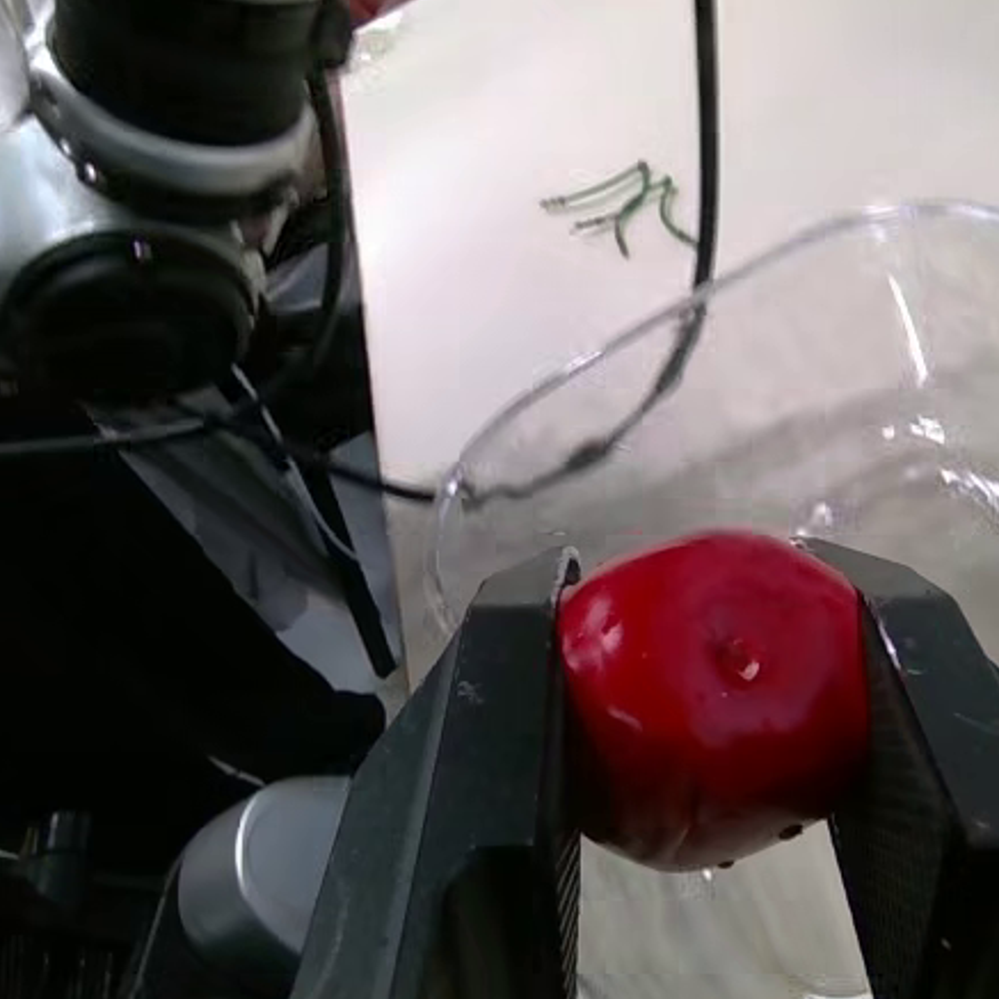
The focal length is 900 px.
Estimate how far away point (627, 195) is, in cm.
39.3
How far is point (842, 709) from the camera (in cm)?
7.2
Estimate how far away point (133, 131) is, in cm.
20.6
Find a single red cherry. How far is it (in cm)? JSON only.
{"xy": [718, 693], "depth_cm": 7.0}
